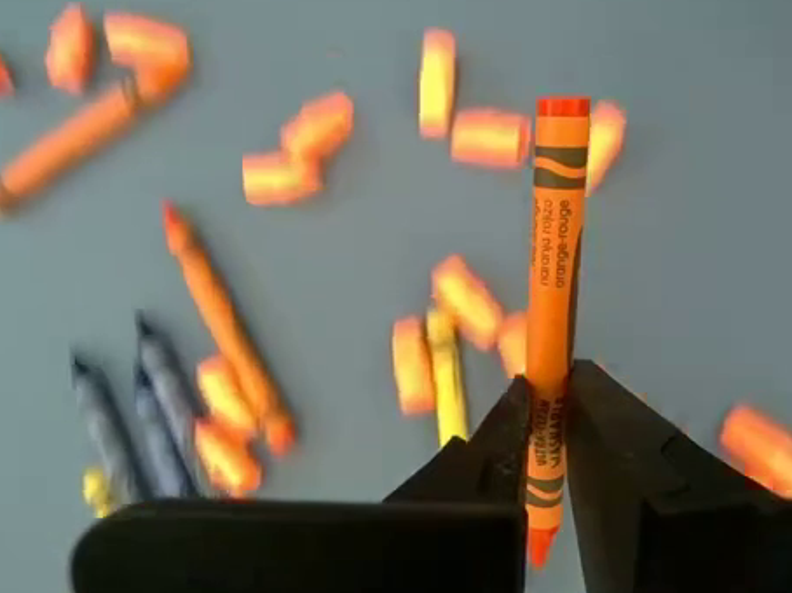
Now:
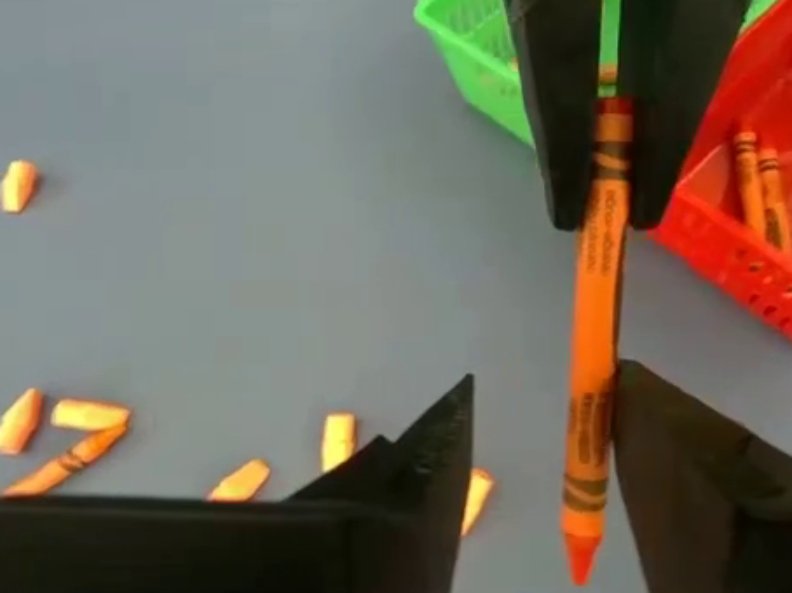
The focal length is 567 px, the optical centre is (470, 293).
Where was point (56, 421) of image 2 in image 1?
[113, 41]
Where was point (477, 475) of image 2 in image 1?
[608, 116]
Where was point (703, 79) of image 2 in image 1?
moved
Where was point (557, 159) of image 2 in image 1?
moved
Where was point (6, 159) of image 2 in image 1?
out of view
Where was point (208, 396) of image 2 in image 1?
[279, 25]
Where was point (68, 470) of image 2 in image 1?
[134, 102]
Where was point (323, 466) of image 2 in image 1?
[419, 104]
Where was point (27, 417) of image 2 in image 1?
[80, 43]
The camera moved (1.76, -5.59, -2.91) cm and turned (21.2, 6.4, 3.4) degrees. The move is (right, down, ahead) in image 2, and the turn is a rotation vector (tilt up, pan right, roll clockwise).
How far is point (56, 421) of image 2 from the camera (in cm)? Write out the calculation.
Same point in image 1: (113, 41)
Lens distortion: small
With the camera's turn undone = (113, 41) rotated by (-21.2, -6.4, -3.4) degrees = (45, 278)
Parallax in y = 278 − 421 = -143 px
Pixels from centre = 278 − 293 = -15 px
Depth = (focal length × move down − pixels from centre × move ahead) ÷ parallax = (567 × (-5.59) − (-15) × (-2.91)) ÷ (-143) = (-3169.53 − 43.65) ÷ (-143) = -3213.18 ÷ (-143) = 22.5 cm
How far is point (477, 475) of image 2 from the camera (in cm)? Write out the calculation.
Same point in image 1: (608, 116)
Lens distortion: small
With the camera's turn undone = (608, 116) rotated by (-21.2, -6.4, -3.4) degrees = (533, 327)
Parallax in y = 327 − 475 = -148 px
Pixels from centre = 327 − 293 = 34 px
Depth = (focal length × move down − pixels from centre × move ahead) ÷ parallax = (567 × (-5.59) − 34 × (-2.91)) ÷ (-148) = (-3169.53 − (-98.94)) ÷ (-148) = -3070.59 ÷ (-148) = 20.7 cm
